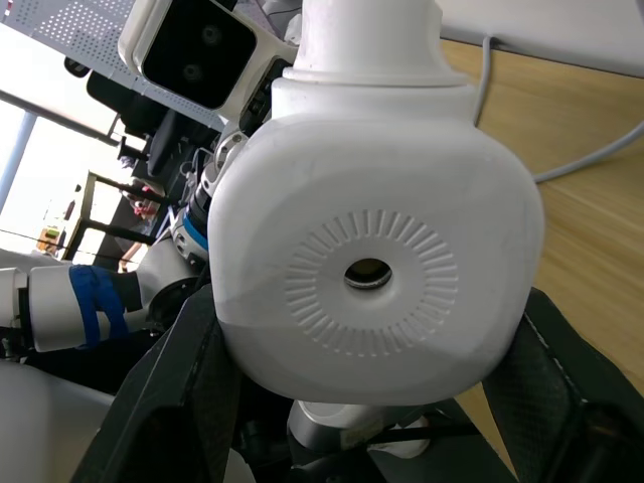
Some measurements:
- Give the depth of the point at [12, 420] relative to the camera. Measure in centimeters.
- About 20.6cm.
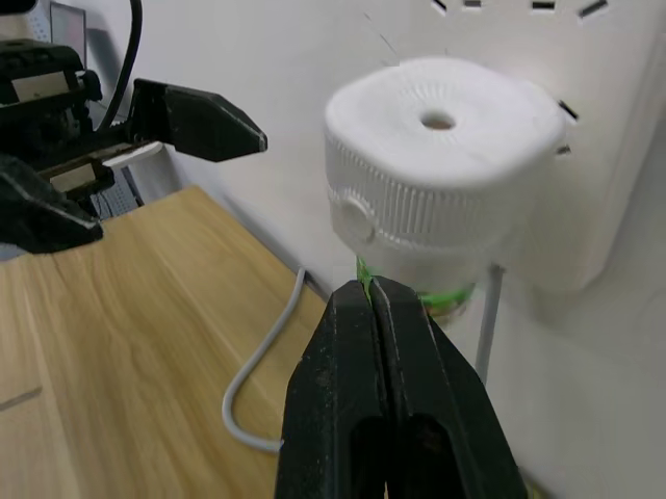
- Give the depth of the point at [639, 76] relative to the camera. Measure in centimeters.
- About 11.0cm.
